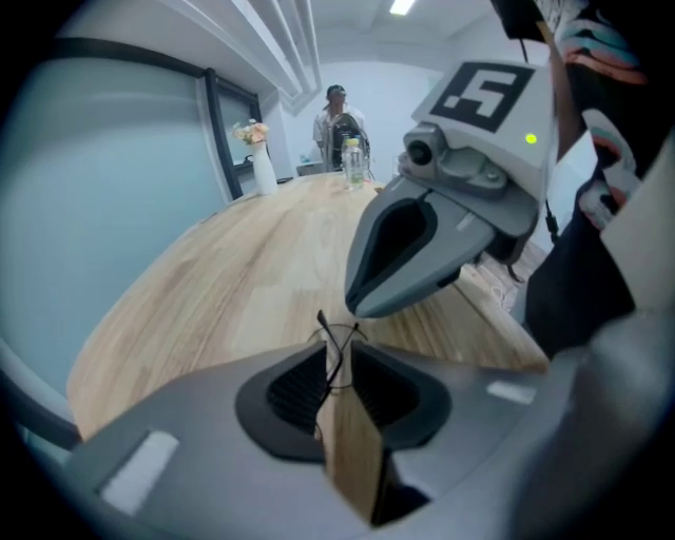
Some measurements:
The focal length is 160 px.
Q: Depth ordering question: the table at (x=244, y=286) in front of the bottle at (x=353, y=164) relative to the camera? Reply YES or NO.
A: YES
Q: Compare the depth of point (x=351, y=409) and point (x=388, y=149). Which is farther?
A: point (x=388, y=149)
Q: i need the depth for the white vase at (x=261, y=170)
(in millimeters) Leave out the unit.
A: 638
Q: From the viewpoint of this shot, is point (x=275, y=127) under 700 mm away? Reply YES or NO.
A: NO
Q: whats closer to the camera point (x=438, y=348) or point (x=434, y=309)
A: point (x=438, y=348)
